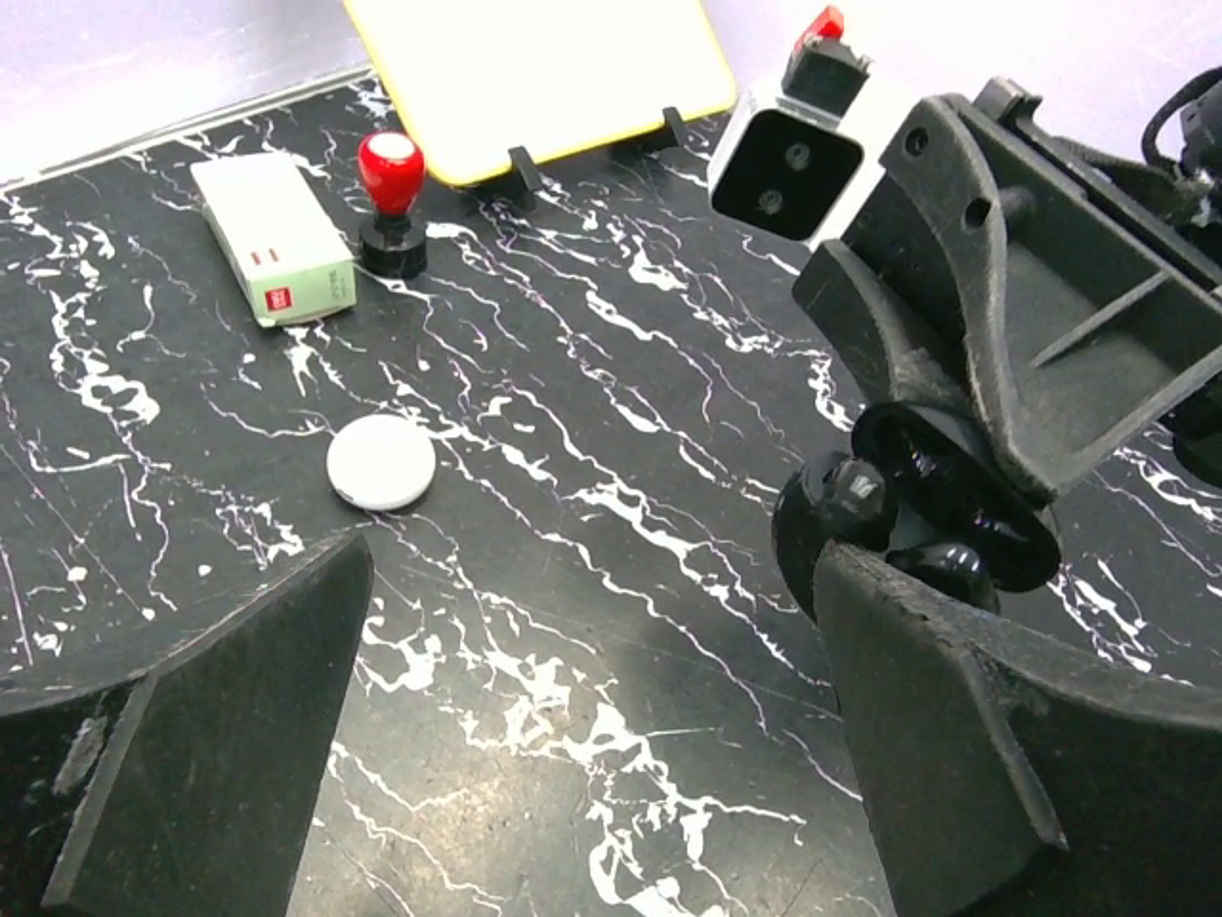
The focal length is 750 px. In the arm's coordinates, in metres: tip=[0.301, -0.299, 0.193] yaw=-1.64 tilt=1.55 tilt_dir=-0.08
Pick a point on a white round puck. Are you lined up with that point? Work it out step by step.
White round puck: at (379, 459)
Where the gripper would land if it went straight down: (497, 801)
Error right in the picture ≈ -0.070 m
Error up in the picture ≈ 0.142 m
Picture right, in the arm's axes = (cos(yaw), sin(yaw)) = (cos(-1.64), sin(-1.64)) = (-0.069, -0.998)
Picture up, in the arm's axes = (-sin(yaw), cos(yaw)) = (0.998, -0.069)
Move = error right * picture right + error up * picture up = -0.070 * (-0.069, -0.998) + 0.142 * (0.998, -0.069) = (0.147, 0.060) m
Target = tip + move = (0.301, -0.299) + (0.147, 0.060) = (0.448, -0.239) m
Distance to move = sqrt(0.147^2 + 0.060^2) = 0.159 m
Lined up (within 0.02 m)? 0.159 >= 0.02, so no
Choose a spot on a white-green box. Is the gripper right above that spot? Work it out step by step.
White-green box: at (291, 258)
Where the gripper would land if it went straight down: (497, 801)
Error right in the picture ≈ -0.133 m
Error up in the picture ≈ 0.246 m
Picture right, in the arm's axes = (cos(yaw), sin(yaw)) = (cos(-1.64), sin(-1.64)) = (-0.069, -0.998)
Picture up, in the arm's axes = (-sin(yaw), cos(yaw)) = (0.998, -0.069)
Move = error right * picture right + error up * picture up = -0.133 * (-0.069, -0.998) + 0.246 * (0.998, -0.069) = (0.255, 0.116) m
Target = tip + move = (0.301, -0.299) + (0.255, 0.116) = (0.556, -0.183) m
Distance to move = sqrt(0.255^2 + 0.116^2) = 0.280 m
Lined up (within 0.02 m)? 0.280 >= 0.02, so no
